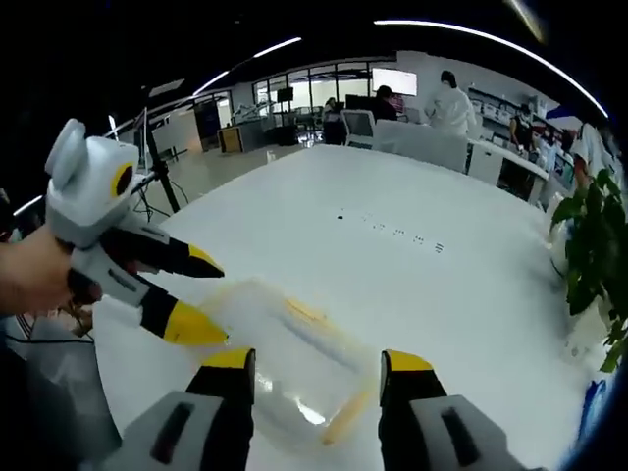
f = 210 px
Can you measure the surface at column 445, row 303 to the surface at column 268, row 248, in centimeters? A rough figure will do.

31 cm

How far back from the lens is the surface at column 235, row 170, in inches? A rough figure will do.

130 in

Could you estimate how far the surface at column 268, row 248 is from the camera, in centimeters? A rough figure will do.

38 cm

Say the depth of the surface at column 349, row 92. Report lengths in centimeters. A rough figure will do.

414 cm

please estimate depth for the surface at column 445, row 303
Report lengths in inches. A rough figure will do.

10 in

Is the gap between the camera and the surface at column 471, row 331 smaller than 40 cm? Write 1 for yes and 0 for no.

1

